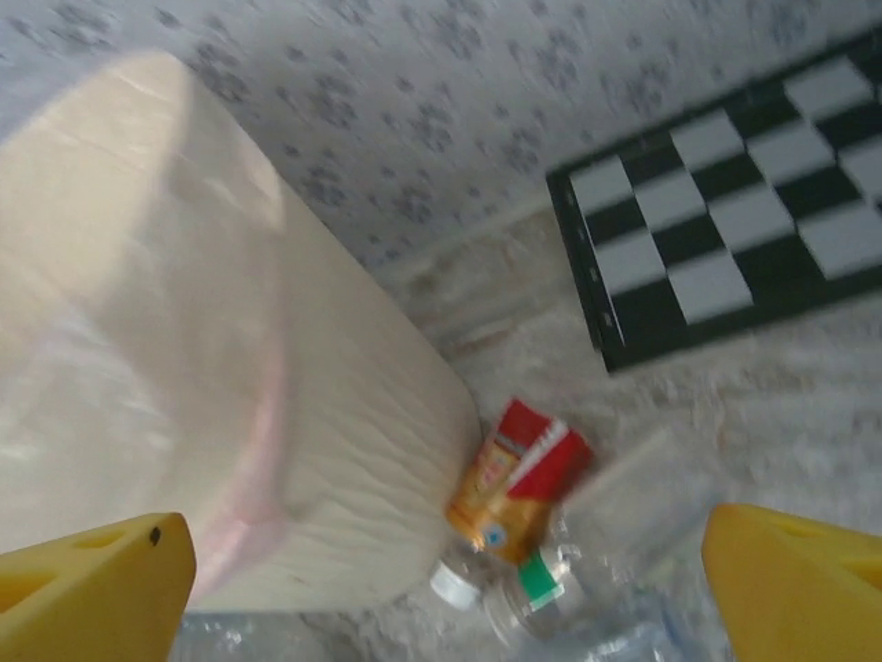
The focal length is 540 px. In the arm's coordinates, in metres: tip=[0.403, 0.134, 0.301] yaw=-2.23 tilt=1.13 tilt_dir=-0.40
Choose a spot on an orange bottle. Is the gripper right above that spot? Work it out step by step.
Orange bottle: at (513, 486)
Going straight down, the gripper lands at: (683, 646)
Offset right in the picture ≈ -0.070 m
Offset up in the picture ≈ 0.086 m
Picture right, in the arm's axes = (cos(yaw), sin(yaw)) = (cos(-2.23), sin(-2.23)) = (-0.612, -0.790)
Picture up, in the arm's axes = (-sin(yaw), cos(yaw)) = (0.790, -0.612)
Move = offset right * picture right + offset up * picture up = -0.070 * (-0.612, -0.790) + 0.086 * (0.790, -0.612) = (0.111, 0.003) m
Target = tip + move = (0.403, 0.134) + (0.111, 0.003) = (0.514, 0.137) m
Length of the move = sqrt(0.111^2 + 0.003^2) = 0.111 m
Lined up (within 0.02 m)? 0.111 >= 0.02, so no
